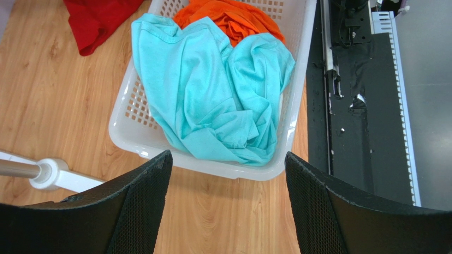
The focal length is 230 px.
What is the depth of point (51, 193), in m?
0.434
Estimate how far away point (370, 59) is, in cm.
42.0
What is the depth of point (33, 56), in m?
0.521
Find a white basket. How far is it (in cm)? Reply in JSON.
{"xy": [137, 135], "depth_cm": 36.2}
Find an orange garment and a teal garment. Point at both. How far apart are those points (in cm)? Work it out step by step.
Orange garment: at (239, 18), depth ≈ 39.3 cm
Teal garment: at (214, 83), depth ≈ 33.3 cm
Difference across the image ≈ 13.0 cm
Depth difference = 39.3 - 33.3 = 6.0 cm
Distance = √(difference across the image² + depth difference²) = √(13.0² + 6.0²) = 14.3 cm
